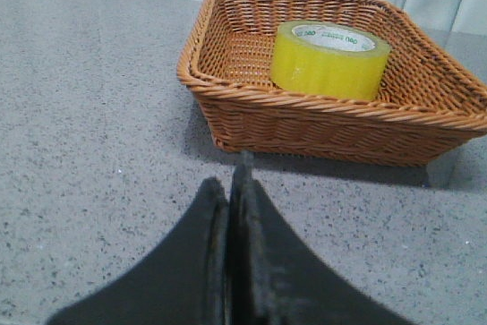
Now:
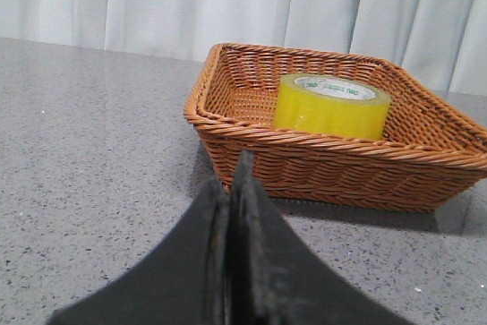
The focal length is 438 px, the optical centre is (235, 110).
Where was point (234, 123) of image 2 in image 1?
[228, 84]
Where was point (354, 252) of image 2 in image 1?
[345, 208]
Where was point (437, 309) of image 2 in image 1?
[421, 266]
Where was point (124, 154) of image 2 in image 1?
[119, 108]
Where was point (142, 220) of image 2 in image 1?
[138, 179]
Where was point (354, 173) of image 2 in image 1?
[347, 132]
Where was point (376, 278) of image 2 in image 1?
[364, 236]
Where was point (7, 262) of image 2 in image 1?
[6, 225]
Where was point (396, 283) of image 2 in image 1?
[383, 240]
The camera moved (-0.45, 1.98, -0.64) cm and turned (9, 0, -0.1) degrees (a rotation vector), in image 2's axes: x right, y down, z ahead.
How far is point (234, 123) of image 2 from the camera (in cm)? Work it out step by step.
In image 1: (228, 84)
Lens distortion: small
Without the rotation = (228, 84) rotated by (-9, 0, 0.1) degrees = (228, 153)
Shift in y = 153 - 123 = 30 px
Pixels from centre = 153 - 110 = 43 px
Depth = (focal length * move down - pixels from centre * move ahead) / shift = (438 * 1.98 - 43 * (-0.64)) / 30 = (867.24 - (-27.52)) / 30 = 894.76 / 30 = 29.8 cm
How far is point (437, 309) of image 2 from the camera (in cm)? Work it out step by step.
In image 1: (421, 266)
Lens distortion: small
Without the rotation = (421, 266) rotated by (-9, 0, 0.1) degrees = (434, 349)
Shift in y = 349 - 309 = 40 px
Pixels from centre = 349 - 110 = 239 px
Depth = (focal length * move down - pixels from centre * move ahead) / shift = (438 * 1.98 - 239 * (-0.64)) / 40 = (867.24 - (-152.96)) / 40 = 1020.2 / 40 = 25.5 cm
